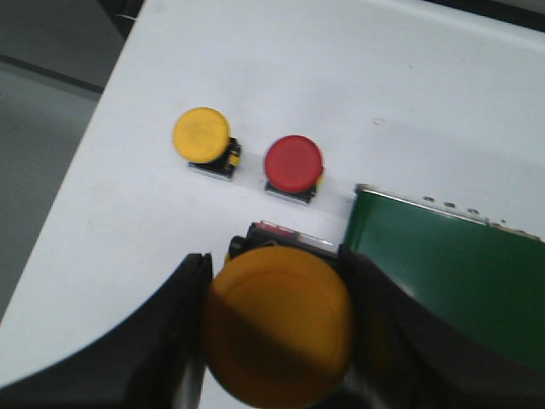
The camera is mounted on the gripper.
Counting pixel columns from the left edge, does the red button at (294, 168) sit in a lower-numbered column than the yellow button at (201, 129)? No
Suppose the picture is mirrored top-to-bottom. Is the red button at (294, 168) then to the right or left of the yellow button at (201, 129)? Right
